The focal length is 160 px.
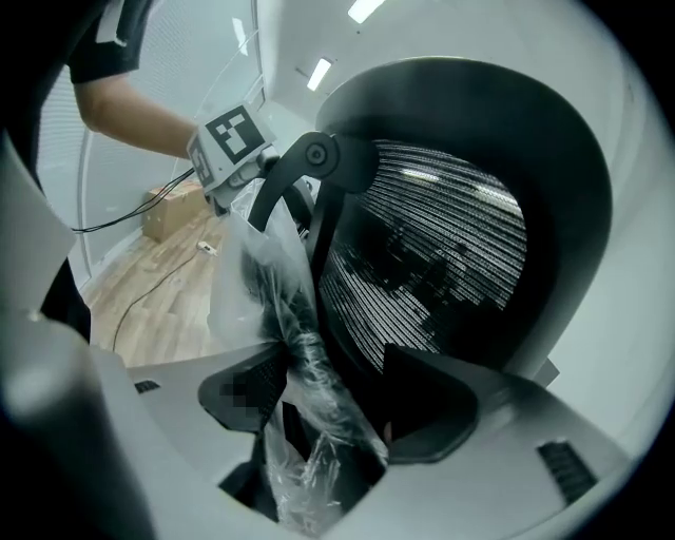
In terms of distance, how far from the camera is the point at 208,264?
1.353 m

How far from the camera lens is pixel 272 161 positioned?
164mm

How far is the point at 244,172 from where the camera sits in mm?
156

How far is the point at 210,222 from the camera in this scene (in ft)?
6.468

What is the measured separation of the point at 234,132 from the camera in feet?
0.398

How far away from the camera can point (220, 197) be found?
6.14 inches

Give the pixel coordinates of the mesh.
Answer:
(434, 254)
